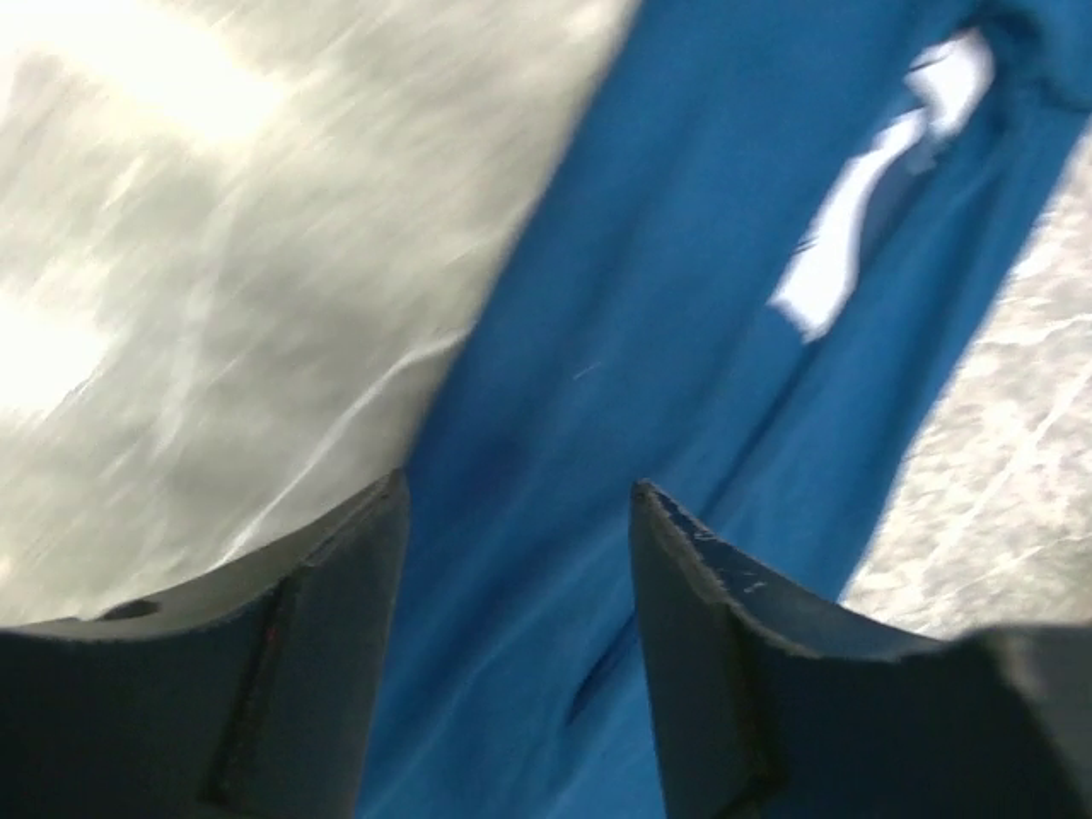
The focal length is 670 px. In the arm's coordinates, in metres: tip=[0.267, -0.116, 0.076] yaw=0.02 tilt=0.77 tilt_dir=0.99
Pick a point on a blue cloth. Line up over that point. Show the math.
Blue cloth: at (632, 354)
Going straight down, the gripper lands at: (424, 422)
Gap right in the picture ≈ 0.072 m
Gap up in the picture ≈ 0.017 m
Picture right, in the arm's axes = (cos(yaw), sin(yaw)) = (cos(0.02), sin(0.02)) = (1.000, 0.020)
Picture up, in the arm's axes = (-sin(yaw), cos(yaw)) = (-0.020, 1.000)
Move = gap right × picture right + gap up × picture up = 0.072 × (1.000, 0.020) + 0.017 × (-0.020, 1.000) = (0.072, 0.018) m
New position = tip + move = (0.267, -0.116) + (0.072, 0.018) = (0.339, -0.098) m
Length of the move = √(0.072² + 0.018²) = 0.074 m
Lined up already (within 0.02 m)? 0.074 ≥ 0.02, so no
